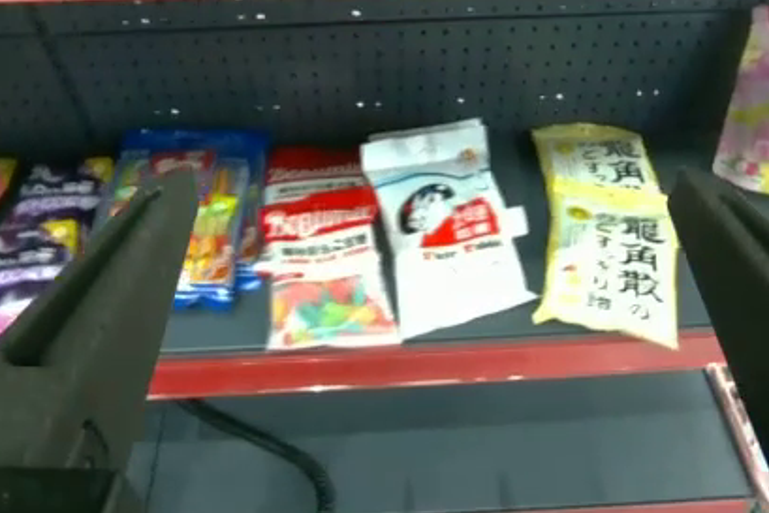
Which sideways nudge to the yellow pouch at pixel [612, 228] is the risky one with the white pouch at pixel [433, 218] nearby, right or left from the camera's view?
Left
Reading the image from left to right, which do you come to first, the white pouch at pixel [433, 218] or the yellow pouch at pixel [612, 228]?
The white pouch
